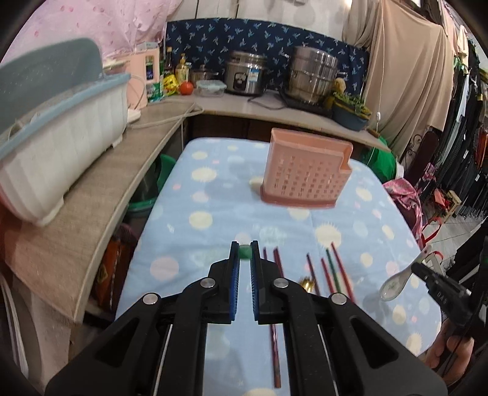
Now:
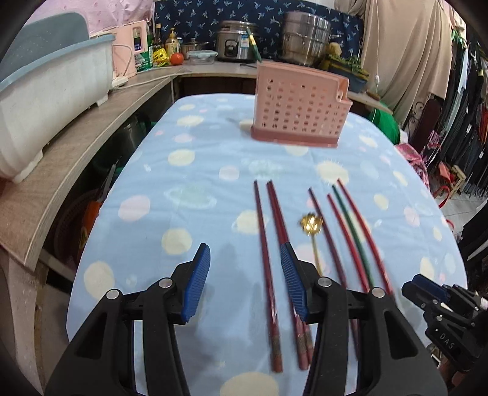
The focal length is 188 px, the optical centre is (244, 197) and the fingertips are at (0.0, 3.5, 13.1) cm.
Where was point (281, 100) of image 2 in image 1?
[290, 172]
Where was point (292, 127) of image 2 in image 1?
[298, 194]
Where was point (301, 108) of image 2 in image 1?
[307, 179]
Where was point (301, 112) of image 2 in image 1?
[306, 182]
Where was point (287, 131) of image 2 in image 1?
[293, 197]
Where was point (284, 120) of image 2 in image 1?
[291, 188]
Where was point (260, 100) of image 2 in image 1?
[272, 170]
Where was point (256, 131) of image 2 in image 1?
[266, 195]
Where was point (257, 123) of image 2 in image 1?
[268, 188]
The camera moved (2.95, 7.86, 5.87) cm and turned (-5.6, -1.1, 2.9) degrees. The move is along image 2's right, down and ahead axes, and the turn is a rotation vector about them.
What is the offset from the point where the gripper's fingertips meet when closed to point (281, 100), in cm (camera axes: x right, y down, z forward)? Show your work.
In image 1: (290, 172)
Lens distortion: too large to triangulate
Estimated depth ≈ 28.3 cm
Right of the camera ≈ 6.2 cm
Down from the camera ≈ -16.4 cm
Offset = (right, down, depth) - fingertips = (6.2, -16.4, 28.3) - (0.0, 3.5, 13.1) = (6.2, -19.9, 15.2) cm
Would closing now pinch that exact spot? no
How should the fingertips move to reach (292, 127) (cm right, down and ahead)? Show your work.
In image 1: (298, 194)
Lens distortion: too large to triangulate
Estimated depth ≈ 32.4 cm
Right of the camera ≈ 9.0 cm
Down from the camera ≈ -13.0 cm
Offset = (right, down, depth) - fingertips = (9.0, -13.0, 32.4) - (0.0, 3.5, 13.1) = (9.0, -16.5, 19.3) cm
Would closing now pinch that exact spot? no
